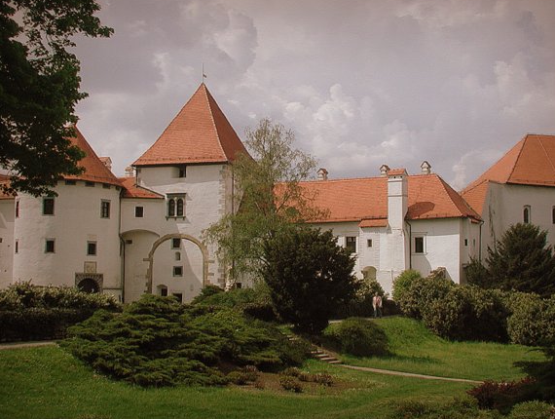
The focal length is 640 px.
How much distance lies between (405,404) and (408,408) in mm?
151

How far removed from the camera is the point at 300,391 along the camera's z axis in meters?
16.7

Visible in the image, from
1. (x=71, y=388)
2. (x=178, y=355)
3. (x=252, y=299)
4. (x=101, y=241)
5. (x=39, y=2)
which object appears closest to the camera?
(x=39, y=2)

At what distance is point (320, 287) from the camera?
2472 centimetres

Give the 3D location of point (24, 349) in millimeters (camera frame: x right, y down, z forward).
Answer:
(-6622, 3666, 16924)

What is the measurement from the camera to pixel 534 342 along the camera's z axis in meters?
29.7

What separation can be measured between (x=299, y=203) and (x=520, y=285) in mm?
12912

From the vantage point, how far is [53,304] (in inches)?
906

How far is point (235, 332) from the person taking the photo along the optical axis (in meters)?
20.2

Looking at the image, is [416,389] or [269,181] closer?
[416,389]

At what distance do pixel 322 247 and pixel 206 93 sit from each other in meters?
22.4

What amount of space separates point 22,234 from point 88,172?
504cm

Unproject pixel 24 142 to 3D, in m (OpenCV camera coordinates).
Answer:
(-4.67, -1.23, 11.93)

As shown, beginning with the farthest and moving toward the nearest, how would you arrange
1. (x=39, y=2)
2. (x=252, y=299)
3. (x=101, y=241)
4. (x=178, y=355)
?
(x=101, y=241) → (x=252, y=299) → (x=178, y=355) → (x=39, y=2)

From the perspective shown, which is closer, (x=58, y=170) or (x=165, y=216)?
(x=58, y=170)

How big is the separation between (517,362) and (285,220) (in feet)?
80.2

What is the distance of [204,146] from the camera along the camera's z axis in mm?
41106

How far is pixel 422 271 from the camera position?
39.0m

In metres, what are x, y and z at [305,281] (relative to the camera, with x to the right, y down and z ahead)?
(1.08, 2.77, 24.60)

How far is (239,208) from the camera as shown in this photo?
3969cm

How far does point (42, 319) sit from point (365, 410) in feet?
38.7

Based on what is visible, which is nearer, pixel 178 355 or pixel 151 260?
pixel 178 355

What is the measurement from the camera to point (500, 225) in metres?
42.6
